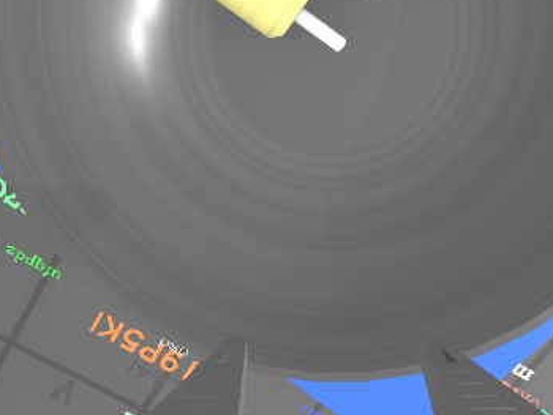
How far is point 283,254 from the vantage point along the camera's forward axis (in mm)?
211

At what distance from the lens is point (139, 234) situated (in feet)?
0.643

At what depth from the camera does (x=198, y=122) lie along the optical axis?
210 millimetres

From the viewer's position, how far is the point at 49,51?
7.02 inches

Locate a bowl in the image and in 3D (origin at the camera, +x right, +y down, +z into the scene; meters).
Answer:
(441,84), at (0.051, -0.038, 0.204)

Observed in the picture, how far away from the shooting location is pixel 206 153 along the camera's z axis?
21.1 centimetres

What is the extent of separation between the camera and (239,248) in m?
0.209

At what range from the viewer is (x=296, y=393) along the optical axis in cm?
25.5

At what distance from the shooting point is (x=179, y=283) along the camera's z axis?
196 mm
